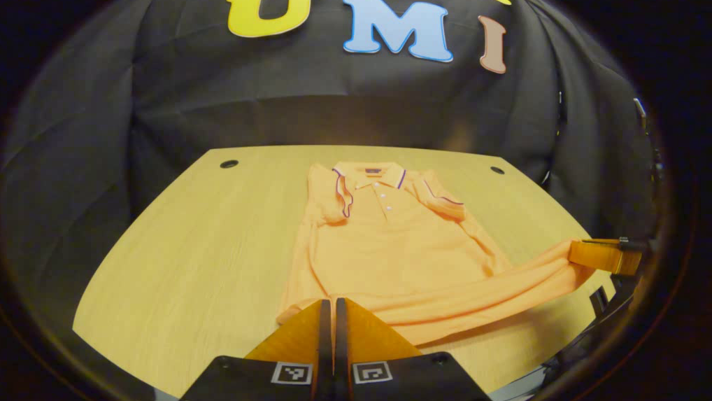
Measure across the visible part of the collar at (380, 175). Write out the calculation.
Real span: about 15.8 cm
Edges: (341, 175), (404, 175)
Span in pixels = 404 - 341 = 63 px
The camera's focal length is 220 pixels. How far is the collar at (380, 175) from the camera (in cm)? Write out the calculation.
Distance = focal length * real span / span in pixels = 220 * 15.8 / 63 = 55.2 cm
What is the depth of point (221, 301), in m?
0.248
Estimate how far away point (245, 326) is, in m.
0.221
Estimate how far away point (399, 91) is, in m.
0.630
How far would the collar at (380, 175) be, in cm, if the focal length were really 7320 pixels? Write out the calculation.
Distance = focal length * real span / span in pixels = 7320 * 15.8 / 63 = 1835.8 cm
